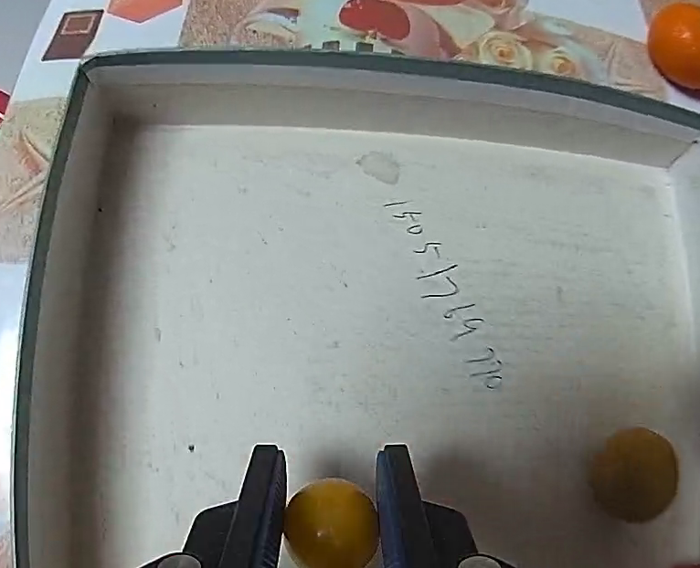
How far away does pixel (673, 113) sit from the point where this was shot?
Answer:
approximately 16.4 centimeters
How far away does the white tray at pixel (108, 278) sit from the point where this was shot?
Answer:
approximately 15.6 centimeters
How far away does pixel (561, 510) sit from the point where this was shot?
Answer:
approximately 15.2 centimeters
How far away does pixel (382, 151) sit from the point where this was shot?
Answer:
approximately 17.7 centimeters
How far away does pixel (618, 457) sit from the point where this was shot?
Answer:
approximately 14.3 centimeters
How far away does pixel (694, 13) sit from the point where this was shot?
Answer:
approximately 18.4 centimeters
